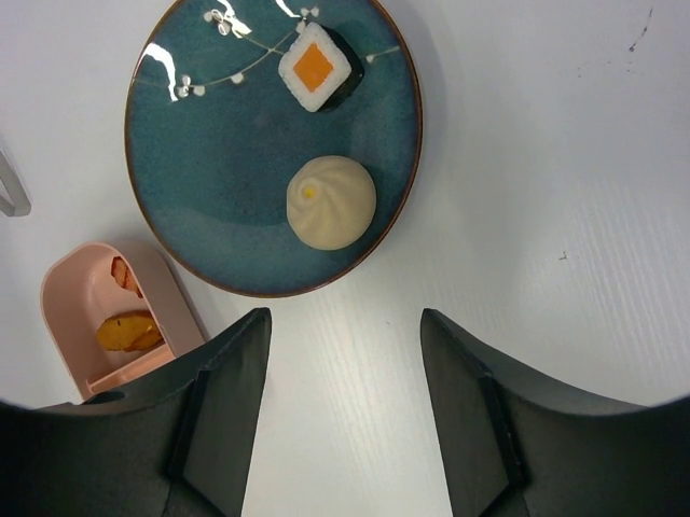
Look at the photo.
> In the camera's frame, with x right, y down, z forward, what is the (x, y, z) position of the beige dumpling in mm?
[-10, -40, 243]
